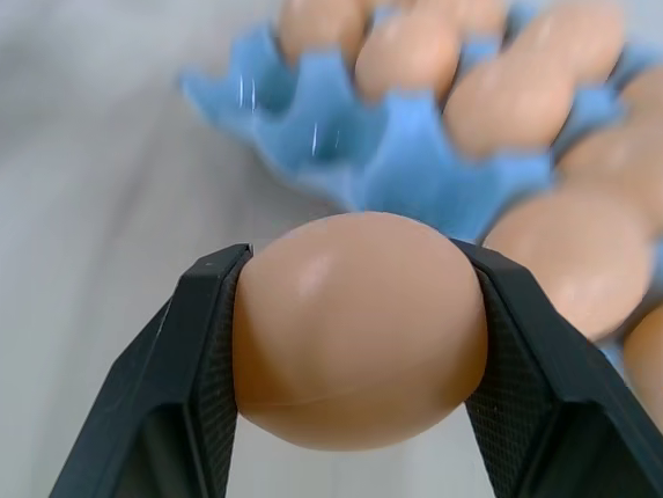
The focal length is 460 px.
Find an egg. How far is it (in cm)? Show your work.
Position in the image: (359, 323)
Edge pixels: (233, 339), (485, 322)
Span in pixels = √((485 - 233)² + (339 - 322)²) = 253 px
Real span ≈ 4.1 cm
Depth = focal length × real span / span in pixels = 460 × 4.1 / 253 = 7.5 cm
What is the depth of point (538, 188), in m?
0.136
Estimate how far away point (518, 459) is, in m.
0.063
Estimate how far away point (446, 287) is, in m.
0.072
